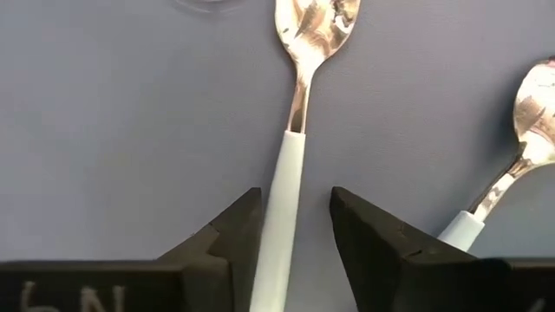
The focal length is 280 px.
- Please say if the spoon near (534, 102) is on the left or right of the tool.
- right
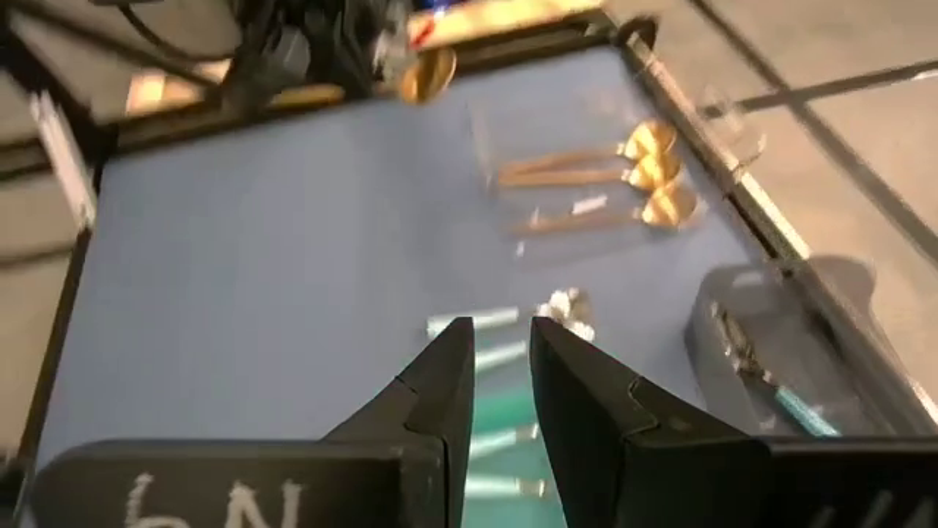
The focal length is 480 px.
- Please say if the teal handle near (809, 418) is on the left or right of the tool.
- right
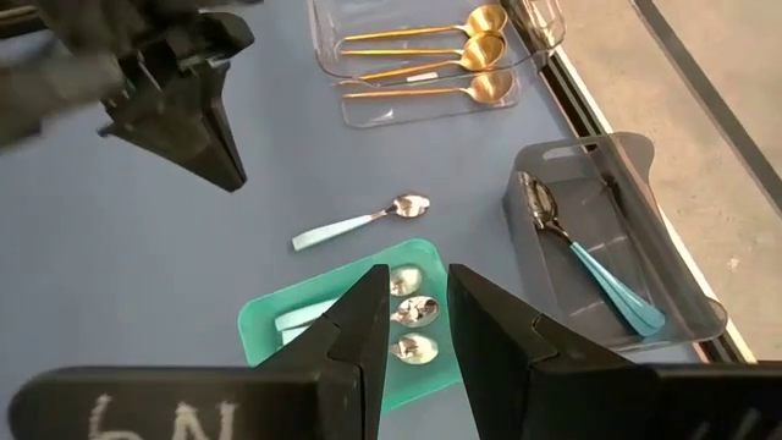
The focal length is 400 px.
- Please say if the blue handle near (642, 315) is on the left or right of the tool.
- right
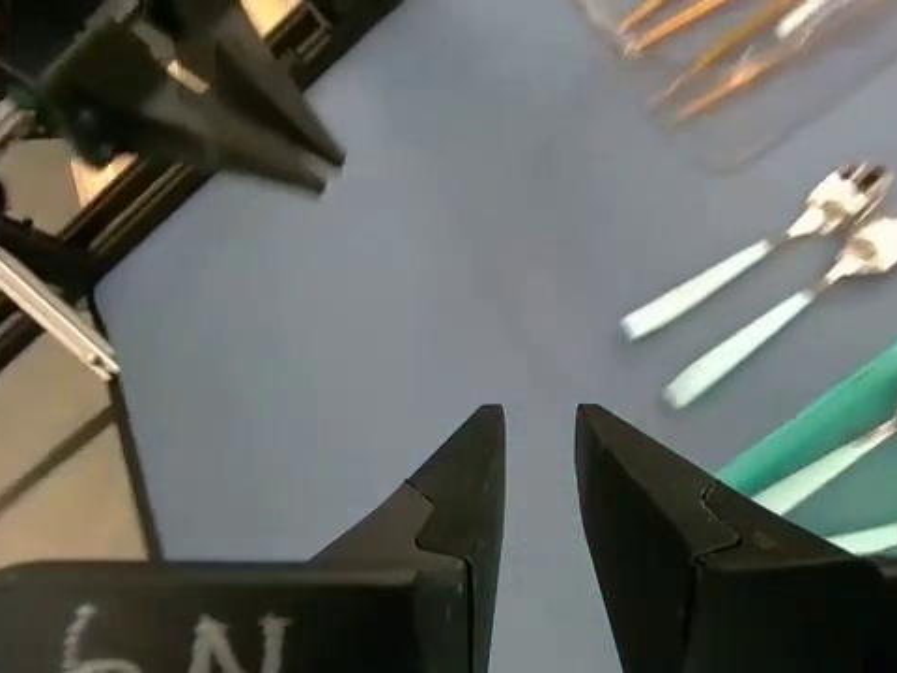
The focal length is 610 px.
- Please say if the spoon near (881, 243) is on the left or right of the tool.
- right
